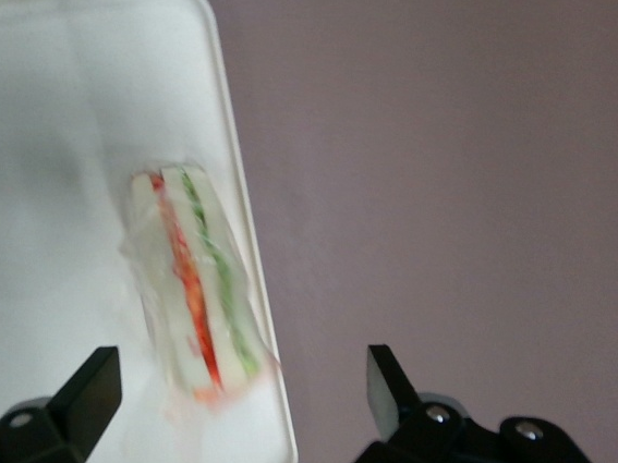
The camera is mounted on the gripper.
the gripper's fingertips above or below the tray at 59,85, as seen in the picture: below
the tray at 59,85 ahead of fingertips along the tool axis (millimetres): 123
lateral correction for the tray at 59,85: left
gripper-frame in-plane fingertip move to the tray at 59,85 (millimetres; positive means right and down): (-126, -114)
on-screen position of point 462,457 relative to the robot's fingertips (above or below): below
